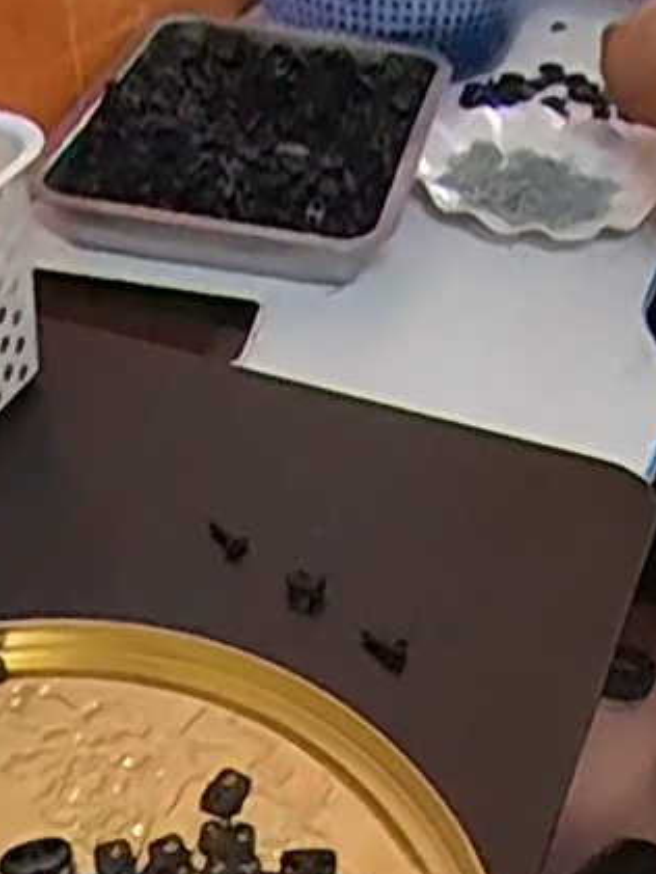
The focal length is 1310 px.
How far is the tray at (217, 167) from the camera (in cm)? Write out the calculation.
Edges: (61, 138), (410, 193)
Actual size ≈ 25.7 cm
Apparent size = √((410 − 61)² + (193 − 138)²) = 353 px
Depth = focal length × actual size / apparent size = 1310 × 25.7 / 353 = 95.4 cm
